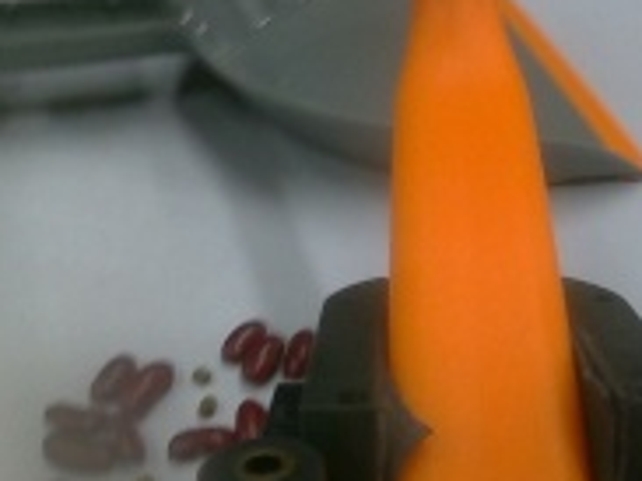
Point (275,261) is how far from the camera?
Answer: Roughly 0.234 meters.
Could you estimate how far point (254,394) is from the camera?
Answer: Roughly 0.197 meters.
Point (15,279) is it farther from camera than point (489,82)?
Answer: Yes.
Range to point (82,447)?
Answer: Roughly 0.185 meters.
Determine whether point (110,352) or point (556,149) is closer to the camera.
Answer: Point (110,352).
